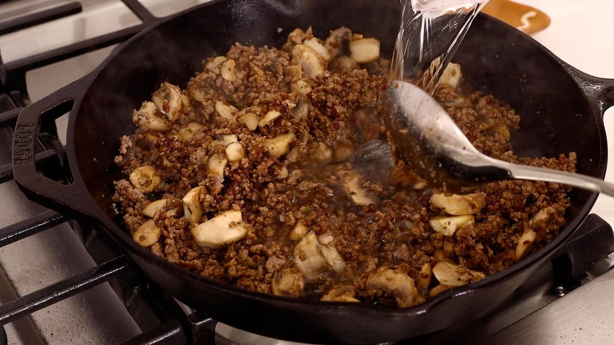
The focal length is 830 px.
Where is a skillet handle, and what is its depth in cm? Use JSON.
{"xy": [25, 152], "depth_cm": 44.4}
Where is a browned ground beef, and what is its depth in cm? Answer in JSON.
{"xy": [323, 185], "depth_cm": 53.0}
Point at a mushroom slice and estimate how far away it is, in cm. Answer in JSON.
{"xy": [220, 230], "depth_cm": 48.0}
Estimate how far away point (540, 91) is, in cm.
55.1
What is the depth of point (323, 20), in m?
0.615
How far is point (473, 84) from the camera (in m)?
0.600
